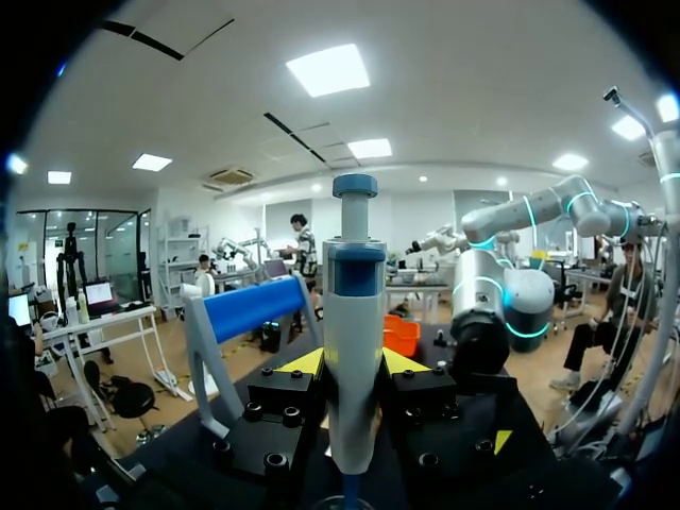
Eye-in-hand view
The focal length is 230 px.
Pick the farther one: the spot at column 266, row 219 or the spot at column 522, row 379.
The spot at column 266, row 219.
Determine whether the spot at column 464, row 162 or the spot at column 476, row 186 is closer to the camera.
The spot at column 464, row 162.
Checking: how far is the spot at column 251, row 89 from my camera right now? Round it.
Approx. 1.5 m.
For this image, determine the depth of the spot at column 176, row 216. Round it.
Approx. 3.7 m.
